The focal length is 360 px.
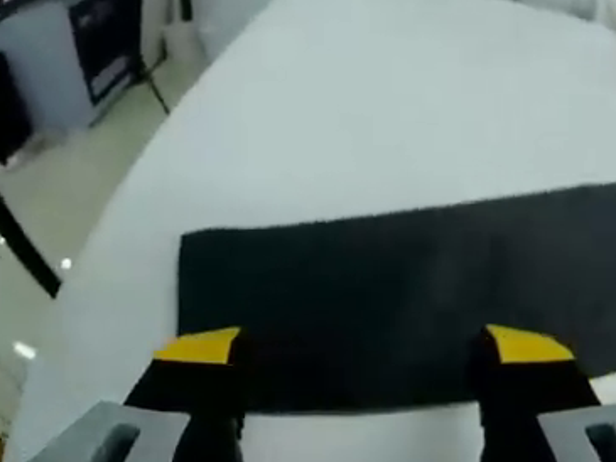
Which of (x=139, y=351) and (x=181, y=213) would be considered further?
(x=181, y=213)

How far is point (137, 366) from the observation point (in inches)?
6.64

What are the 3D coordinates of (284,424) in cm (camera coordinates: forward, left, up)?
(15.4, 1.4, -9.2)

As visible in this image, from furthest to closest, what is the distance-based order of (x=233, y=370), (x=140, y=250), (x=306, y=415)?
1. (x=140, y=250)
2. (x=306, y=415)
3. (x=233, y=370)

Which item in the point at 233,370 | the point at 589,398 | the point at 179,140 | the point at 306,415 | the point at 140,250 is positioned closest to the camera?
the point at 589,398

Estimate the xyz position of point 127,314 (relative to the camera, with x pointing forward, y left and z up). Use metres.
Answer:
(0.187, 0.105, -0.051)

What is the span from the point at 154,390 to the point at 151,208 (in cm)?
18.1

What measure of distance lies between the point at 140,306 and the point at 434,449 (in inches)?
6.74

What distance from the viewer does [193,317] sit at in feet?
0.61

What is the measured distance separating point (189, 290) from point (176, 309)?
0.01 m

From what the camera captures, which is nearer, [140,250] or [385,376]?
[385,376]

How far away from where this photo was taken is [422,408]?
155 mm

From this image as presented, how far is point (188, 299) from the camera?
19.3 cm

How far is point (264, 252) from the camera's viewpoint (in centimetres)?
21.2

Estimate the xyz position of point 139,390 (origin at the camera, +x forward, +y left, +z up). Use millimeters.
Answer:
(77, 43, -40)

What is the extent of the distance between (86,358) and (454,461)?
0.20 metres

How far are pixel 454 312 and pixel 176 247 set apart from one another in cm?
16.8

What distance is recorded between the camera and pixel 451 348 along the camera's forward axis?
0.560 feet

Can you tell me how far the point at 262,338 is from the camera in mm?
179

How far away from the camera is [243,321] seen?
0.18 metres

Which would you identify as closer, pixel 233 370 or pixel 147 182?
pixel 233 370

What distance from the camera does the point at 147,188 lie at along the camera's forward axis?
0.25m

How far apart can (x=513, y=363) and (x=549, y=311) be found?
0.429 ft
